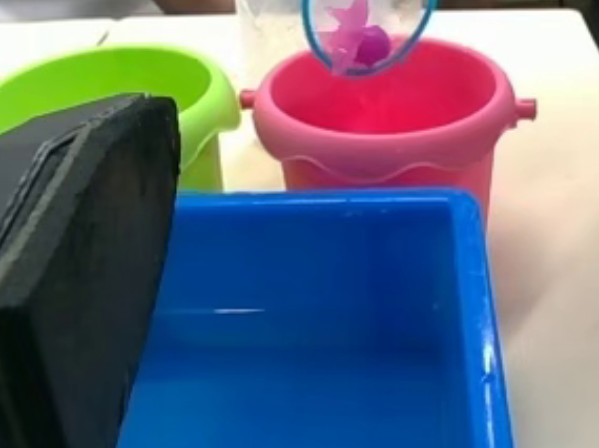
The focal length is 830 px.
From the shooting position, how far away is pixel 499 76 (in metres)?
0.357

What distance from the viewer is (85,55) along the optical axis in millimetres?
416

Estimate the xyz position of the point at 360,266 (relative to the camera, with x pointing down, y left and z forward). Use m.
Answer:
(0.016, -0.023, 0.321)

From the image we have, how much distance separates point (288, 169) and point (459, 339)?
0.125 m

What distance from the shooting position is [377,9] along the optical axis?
1.269 ft

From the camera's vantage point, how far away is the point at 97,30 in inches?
28.31

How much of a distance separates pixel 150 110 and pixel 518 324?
300 millimetres

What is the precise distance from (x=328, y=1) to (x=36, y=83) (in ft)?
0.472

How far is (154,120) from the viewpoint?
0.298 ft

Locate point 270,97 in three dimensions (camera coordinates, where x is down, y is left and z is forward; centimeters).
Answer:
(-5.5, 1.3, 36.2)

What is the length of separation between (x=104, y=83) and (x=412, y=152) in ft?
0.574

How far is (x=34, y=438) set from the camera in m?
0.068

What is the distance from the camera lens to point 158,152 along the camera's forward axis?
9.3 cm

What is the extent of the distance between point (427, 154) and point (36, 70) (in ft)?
0.649

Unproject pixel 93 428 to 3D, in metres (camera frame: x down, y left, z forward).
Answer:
(0.017, 0.017, 0.075)

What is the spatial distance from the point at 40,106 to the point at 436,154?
0.195 m

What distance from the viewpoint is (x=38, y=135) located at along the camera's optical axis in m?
0.078

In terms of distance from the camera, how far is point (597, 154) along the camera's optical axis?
1.555 ft
